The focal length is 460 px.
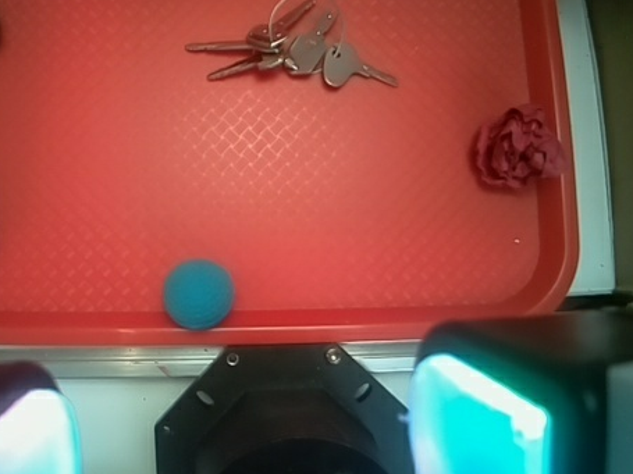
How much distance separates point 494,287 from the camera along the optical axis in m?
0.307

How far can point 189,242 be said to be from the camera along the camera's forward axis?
27.8cm

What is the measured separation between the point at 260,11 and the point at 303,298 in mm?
189

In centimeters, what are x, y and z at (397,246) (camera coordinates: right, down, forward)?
(5.1, 0.6, 29.9)

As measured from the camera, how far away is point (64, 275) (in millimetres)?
264

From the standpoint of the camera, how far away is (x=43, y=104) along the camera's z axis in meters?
0.267

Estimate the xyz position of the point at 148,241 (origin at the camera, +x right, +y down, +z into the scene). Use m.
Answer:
(-0.103, 0.003, 0.274)

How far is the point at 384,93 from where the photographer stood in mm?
305

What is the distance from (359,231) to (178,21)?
0.592 feet

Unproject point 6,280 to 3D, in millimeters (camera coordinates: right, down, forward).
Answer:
(-191, 27, 258)

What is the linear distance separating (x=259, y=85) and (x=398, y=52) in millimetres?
95

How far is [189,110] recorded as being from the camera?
0.283 metres

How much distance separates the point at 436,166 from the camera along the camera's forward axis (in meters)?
0.307

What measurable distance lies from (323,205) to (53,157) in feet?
0.570

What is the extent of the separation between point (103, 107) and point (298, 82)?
0.126 meters

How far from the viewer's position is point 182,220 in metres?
0.278

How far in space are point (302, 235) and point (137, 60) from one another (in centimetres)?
15.6

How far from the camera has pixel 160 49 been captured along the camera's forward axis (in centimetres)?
28.3
